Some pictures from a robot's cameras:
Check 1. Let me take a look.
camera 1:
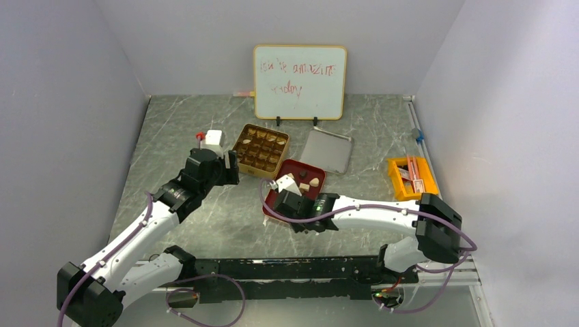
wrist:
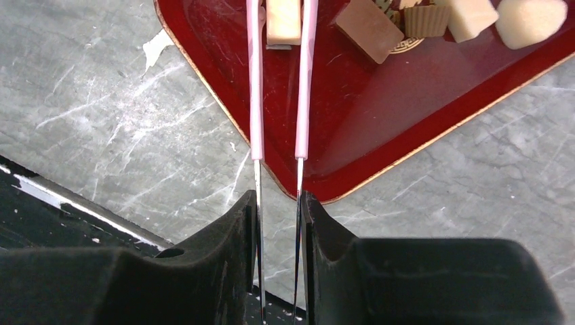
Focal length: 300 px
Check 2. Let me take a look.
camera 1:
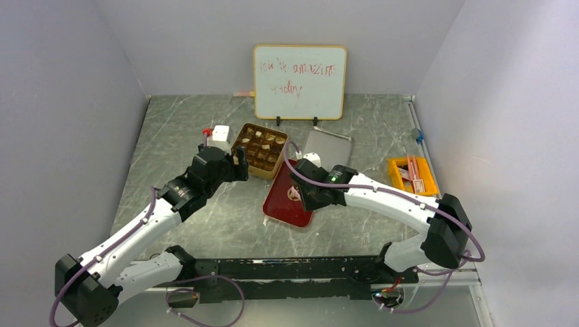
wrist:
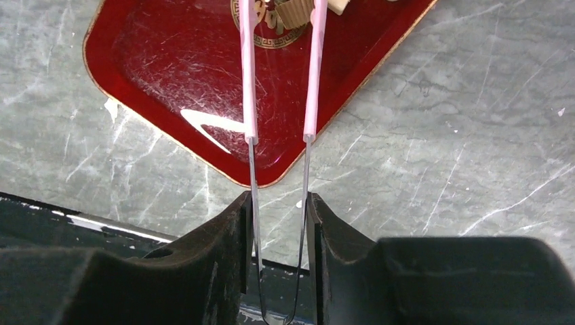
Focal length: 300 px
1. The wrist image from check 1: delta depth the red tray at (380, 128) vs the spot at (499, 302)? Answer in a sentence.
Subtracting the depth of the spot at (499, 302) from that of the red tray at (380, 128) gives 17.1 cm.
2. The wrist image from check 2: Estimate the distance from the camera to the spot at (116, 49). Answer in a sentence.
Looking through the camera, the spot at (116, 49) is about 21.5 cm away.
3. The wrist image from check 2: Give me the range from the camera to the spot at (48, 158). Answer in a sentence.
From where the picture was taken, the spot at (48, 158) is about 25.7 cm away.
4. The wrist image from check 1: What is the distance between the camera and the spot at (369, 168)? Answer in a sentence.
Seen from the camera, the spot at (369, 168) lies at a depth of 19.4 cm.
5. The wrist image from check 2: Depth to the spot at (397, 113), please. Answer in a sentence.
Relative to the camera, the spot at (397, 113) sits at a depth of 23.1 cm.
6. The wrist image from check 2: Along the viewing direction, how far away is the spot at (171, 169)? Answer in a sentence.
The estimated depth of the spot at (171, 169) from the camera is 25.7 cm.
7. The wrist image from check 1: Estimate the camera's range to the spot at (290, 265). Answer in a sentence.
From the lens, the spot at (290, 265) is about 23.3 cm away.
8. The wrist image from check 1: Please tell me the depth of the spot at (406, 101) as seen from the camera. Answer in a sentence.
The spot at (406, 101) has a depth from the camera of 19.7 cm.
